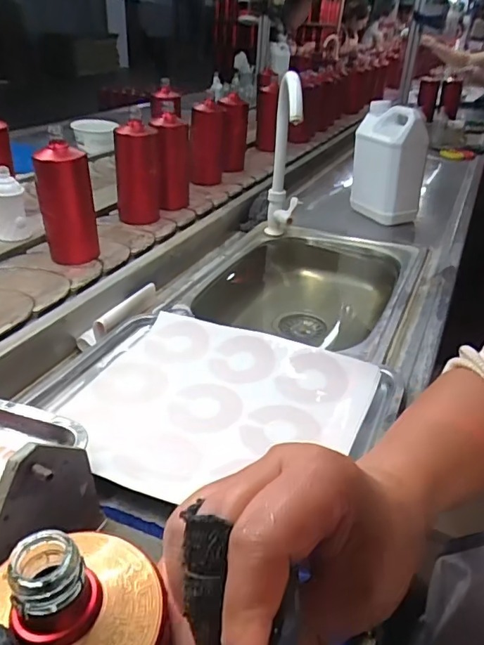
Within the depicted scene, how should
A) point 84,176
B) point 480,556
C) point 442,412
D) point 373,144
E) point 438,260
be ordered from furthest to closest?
point 373,144
point 438,260
point 84,176
point 442,412
point 480,556

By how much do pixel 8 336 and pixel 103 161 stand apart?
0.89 metres

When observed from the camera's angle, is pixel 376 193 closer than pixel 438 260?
No

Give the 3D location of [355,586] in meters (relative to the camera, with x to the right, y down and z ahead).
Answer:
(0.042, 0.097, 0.188)

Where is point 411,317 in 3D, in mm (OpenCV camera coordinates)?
(250, -7, 756)

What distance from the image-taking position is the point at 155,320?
729mm

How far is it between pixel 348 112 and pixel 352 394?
188.6 centimetres

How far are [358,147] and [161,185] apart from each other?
1.432 feet

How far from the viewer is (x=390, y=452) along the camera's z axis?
11.40 inches

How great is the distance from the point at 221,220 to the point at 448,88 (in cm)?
181.6

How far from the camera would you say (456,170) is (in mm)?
1479

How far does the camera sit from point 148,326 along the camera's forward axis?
2.341 feet

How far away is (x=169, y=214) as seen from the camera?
3.585 ft

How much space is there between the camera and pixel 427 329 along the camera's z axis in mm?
725

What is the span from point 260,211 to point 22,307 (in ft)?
1.99

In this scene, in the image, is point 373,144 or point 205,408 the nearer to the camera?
point 205,408

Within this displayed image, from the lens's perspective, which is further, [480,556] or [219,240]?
[219,240]

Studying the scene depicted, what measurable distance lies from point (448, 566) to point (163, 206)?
3.399 feet

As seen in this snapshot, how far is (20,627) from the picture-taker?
0.19m

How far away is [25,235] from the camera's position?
0.92 meters

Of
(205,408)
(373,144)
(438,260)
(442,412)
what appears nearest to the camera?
(442,412)

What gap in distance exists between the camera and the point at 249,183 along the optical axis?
127.5 centimetres

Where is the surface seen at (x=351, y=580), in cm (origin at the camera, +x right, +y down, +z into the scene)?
(4.0, 9.4, 18.8)
